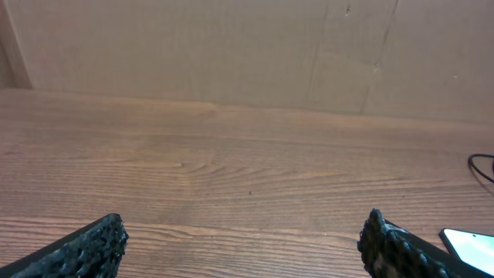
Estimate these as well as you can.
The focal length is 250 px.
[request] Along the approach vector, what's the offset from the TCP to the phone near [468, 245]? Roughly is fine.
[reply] 14 cm
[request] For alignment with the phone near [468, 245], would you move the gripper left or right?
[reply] right
